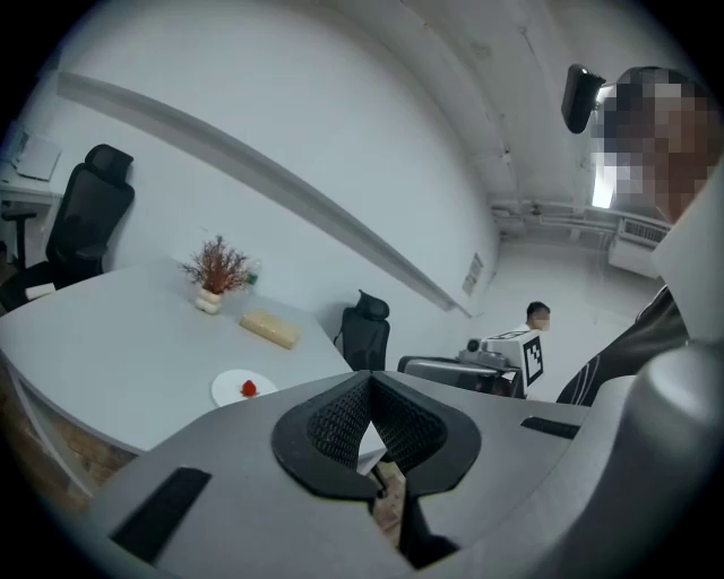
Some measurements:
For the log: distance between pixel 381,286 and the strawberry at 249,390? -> 1.30 m
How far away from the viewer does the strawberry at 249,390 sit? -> 0.29 m
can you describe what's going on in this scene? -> it's a wide fisheye view of a white-walled room, with a gripper's dark textured fingers in the foreground. A light table holds a vase of reddish dried branches, a tan package and a plate with something red on it, with black office chairs nearby. On the right there's a person close to the camera with a pixelated face, and another person further back.
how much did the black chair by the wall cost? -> i can't tell what the chair cost from a photo.
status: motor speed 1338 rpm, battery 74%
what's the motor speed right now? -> 1338 rpm
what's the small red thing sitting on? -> it's sitting on a round white plate.
